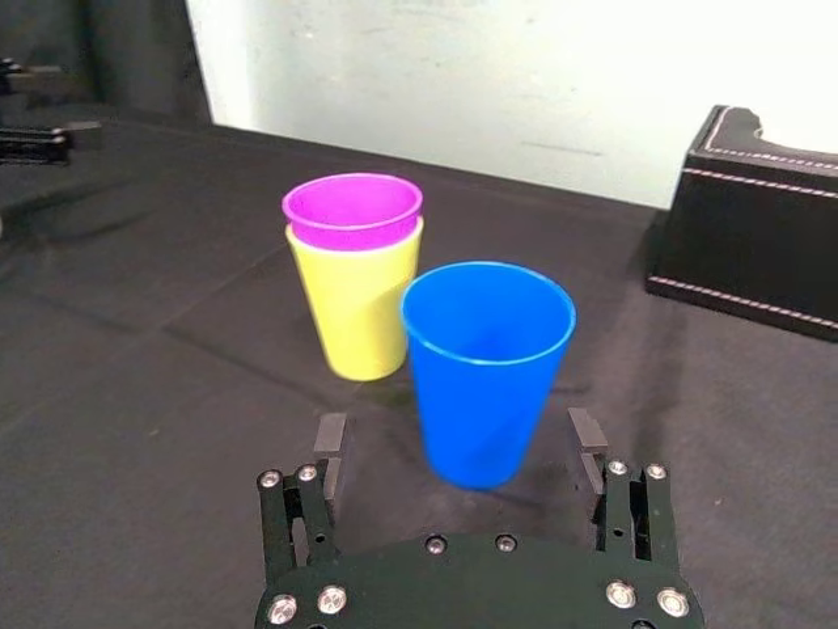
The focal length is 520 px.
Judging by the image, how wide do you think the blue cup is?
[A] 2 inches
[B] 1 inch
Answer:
[A]
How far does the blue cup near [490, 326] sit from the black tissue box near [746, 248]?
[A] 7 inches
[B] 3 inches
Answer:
[A]
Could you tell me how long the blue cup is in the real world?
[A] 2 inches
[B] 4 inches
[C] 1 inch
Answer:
[B]
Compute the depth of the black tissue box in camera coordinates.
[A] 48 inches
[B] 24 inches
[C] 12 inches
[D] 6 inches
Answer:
[C]
